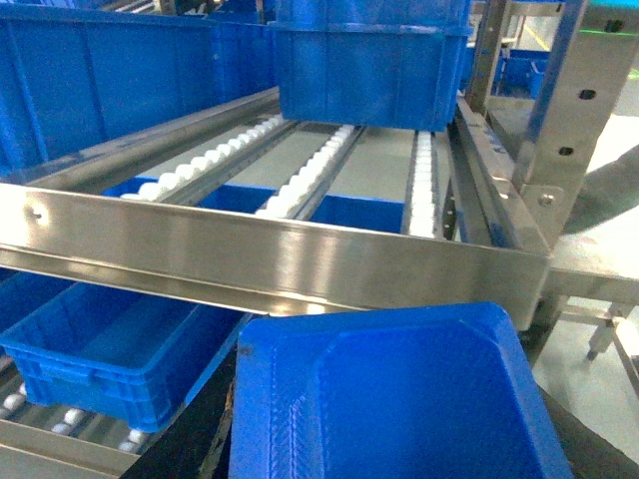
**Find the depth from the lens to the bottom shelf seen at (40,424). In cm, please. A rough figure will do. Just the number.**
79

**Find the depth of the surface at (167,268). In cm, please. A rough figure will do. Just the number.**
37

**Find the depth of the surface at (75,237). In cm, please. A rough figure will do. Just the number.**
38

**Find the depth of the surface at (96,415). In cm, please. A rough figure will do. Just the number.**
81

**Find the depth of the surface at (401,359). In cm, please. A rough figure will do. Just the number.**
6

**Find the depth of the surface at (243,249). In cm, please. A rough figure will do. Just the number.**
34

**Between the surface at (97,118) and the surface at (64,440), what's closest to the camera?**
surface at (97,118)

